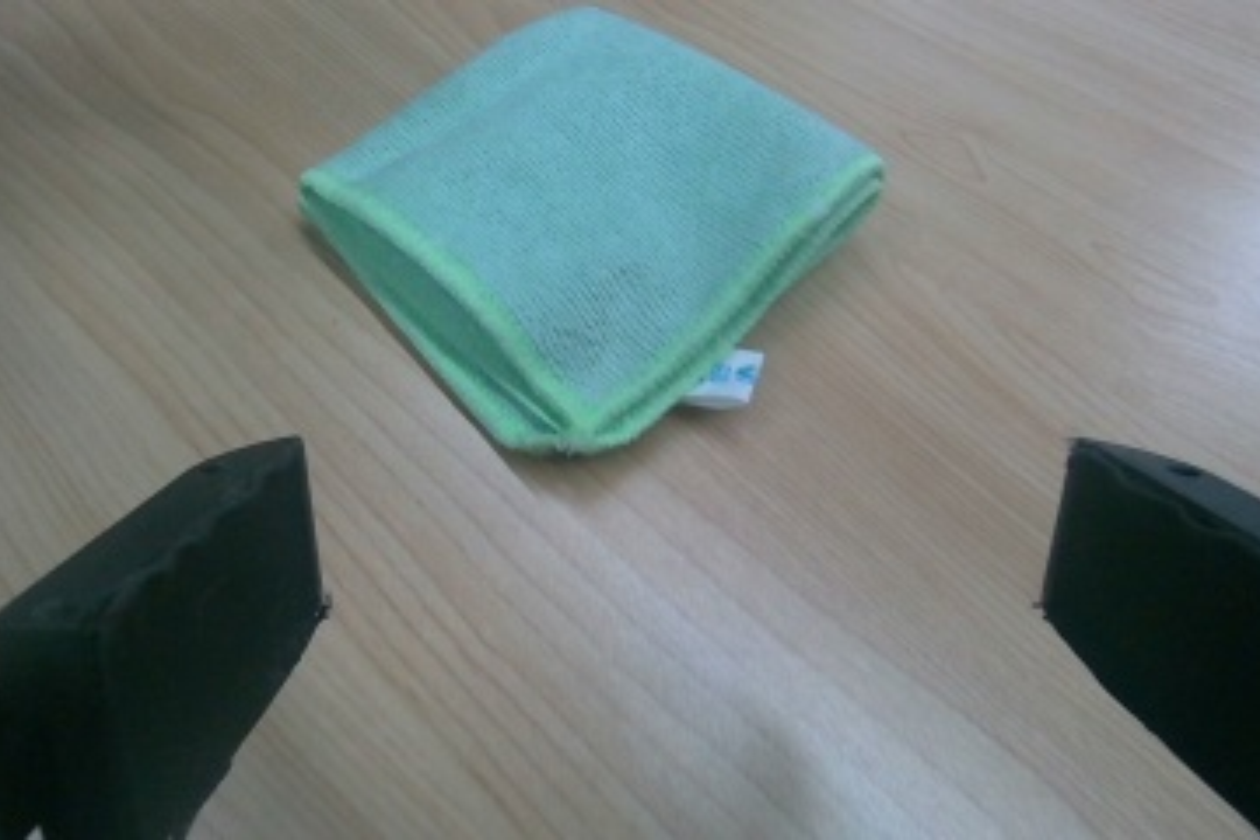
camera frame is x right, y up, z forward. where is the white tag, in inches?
(1.1, 0.2, 7.4)

